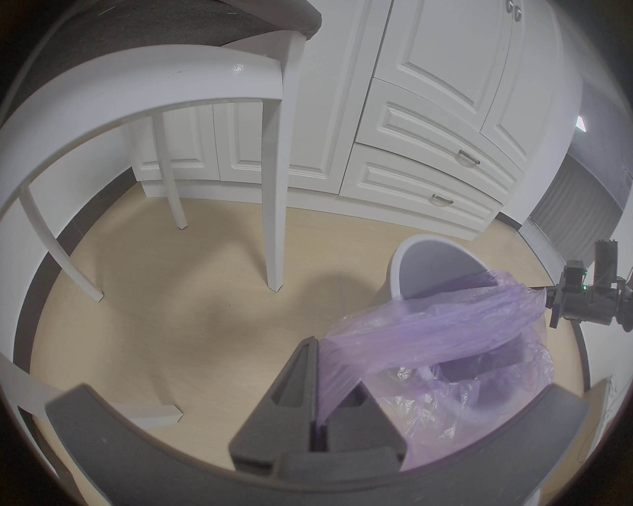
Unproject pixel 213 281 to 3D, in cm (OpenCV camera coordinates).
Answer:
(-23.9, 6.5, 36.1)

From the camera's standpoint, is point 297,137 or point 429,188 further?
point 429,188

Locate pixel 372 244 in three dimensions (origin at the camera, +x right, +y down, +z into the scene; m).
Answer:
(0.185, -0.029, 0.545)

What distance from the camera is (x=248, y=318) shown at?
324mm

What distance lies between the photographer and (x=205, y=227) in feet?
1.540

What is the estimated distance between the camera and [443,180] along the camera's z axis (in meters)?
0.489

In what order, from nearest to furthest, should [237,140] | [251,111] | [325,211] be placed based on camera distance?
[251,111], [237,140], [325,211]

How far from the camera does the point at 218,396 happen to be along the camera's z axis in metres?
0.214

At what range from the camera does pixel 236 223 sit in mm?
504

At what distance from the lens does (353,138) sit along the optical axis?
1.366 ft

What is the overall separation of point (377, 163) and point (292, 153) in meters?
0.256

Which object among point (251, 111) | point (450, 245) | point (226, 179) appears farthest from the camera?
point (226, 179)

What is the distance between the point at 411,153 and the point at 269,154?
0.473 meters

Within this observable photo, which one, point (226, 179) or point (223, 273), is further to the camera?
point (226, 179)

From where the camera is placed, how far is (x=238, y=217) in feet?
1.714

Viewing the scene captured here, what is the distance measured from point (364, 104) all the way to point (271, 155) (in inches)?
14.69

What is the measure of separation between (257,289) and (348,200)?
0.418m

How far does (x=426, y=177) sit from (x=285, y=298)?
1.910ft

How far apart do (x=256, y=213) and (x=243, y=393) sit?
0.499 metres

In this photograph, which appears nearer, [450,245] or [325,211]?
[450,245]

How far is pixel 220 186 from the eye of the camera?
525mm

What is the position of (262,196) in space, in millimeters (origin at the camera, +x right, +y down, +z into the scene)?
(-71, -76, 214)

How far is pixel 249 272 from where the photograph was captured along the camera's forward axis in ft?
1.298
